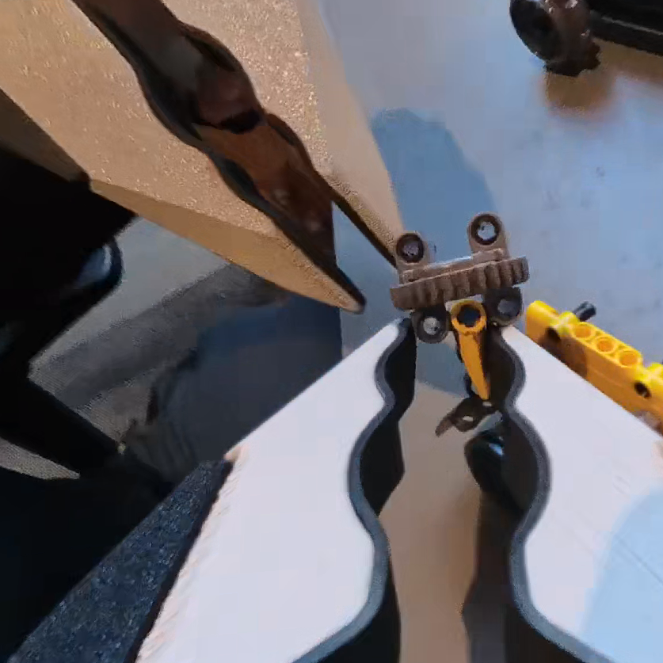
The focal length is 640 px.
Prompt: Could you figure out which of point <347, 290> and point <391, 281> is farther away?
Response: Point <391, 281>

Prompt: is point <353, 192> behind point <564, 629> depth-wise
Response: Yep

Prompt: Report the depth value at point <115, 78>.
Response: 6 inches

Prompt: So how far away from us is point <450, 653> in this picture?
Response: 7 inches

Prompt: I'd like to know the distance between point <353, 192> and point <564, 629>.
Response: 4 inches

